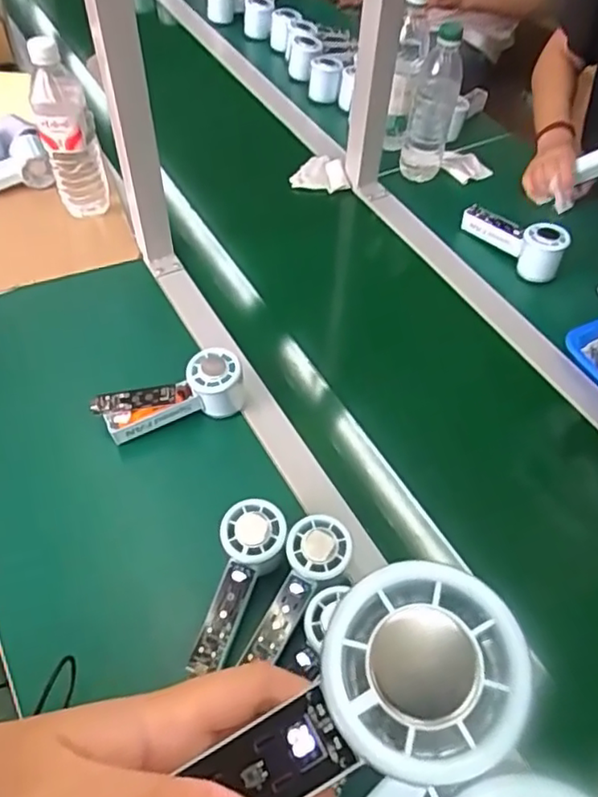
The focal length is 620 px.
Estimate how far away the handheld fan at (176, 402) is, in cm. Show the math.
Endpoints: (107, 430), (242, 371)
Physical size ≈ 15.4 cm
Size in the image = √((242 − 107)² + (430 − 371)²) = 147 px
Distance from the camera = focal length × physical size ÷ size in the image = 620 × 15.4 ÷ 147 = 65.0 cm
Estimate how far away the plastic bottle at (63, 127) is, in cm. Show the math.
Endpoints: (37, 36), (94, 216)
Physical size ≈ 24.1 cm
Size in the image = √((94 − 37)² + (216 − 36)²) = 189 px
Distance from the camera = focal length × physical size ÷ size in the image = 620 × 24.1 ÷ 189 = 79.1 cm
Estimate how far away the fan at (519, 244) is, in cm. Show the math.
Endpoints: (461, 220), (568, 247)
Physical size ≈ 14.9 cm
Size in the image = √((568 − 461)² + (247 − 220)²) = 110 px
Distance from the camera = focal length × physical size ÷ size in the image = 620 × 14.9 ÷ 110 = 84.0 cm
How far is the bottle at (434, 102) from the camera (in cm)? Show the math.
Endpoints: (454, 21), (416, 183)
Physical size ≈ 23.8 cm
Size in the image = √((454 − 416)² + (183 − 21)²) = 166 px
Distance from the camera = focal length × physical size ÷ size in the image = 620 × 23.8 ÷ 166 = 88.9 cm
